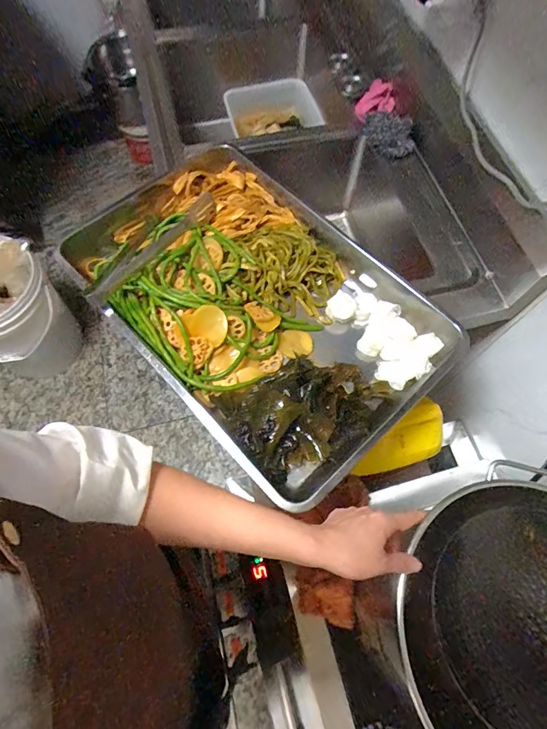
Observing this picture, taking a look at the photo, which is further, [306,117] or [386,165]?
[306,117]

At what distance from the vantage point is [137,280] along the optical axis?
0.648 m

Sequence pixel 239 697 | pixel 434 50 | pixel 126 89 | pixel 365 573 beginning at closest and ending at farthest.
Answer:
1. pixel 365 573
2. pixel 434 50
3. pixel 239 697
4. pixel 126 89

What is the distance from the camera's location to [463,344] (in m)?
0.621

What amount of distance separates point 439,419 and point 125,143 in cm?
180.9

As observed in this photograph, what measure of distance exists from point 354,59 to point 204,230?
0.686 metres

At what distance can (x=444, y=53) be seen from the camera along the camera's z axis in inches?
28.19

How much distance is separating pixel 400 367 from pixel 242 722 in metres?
1.092

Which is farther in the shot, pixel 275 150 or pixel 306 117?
pixel 306 117

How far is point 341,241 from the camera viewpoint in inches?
28.63

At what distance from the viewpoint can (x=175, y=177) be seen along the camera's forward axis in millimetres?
743

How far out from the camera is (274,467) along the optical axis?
0.569 meters

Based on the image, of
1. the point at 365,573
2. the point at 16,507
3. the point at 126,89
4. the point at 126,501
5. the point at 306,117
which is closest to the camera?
the point at 16,507

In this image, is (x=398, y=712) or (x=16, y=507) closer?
(x=16, y=507)

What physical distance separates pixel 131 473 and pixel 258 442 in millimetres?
244

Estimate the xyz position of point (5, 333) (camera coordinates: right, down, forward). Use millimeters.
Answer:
(-778, -89, 1163)

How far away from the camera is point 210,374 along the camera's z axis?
2.085 feet

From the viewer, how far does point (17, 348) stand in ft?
4.080

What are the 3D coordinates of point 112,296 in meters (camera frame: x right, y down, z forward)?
(-0.261, -0.110, 0.647)

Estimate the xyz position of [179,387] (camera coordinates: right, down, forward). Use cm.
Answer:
(-13.4, 3.3, 57.1)

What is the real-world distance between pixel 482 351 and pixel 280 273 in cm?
48.9

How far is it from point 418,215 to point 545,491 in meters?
0.596

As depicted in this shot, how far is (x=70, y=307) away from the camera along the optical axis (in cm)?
149.3
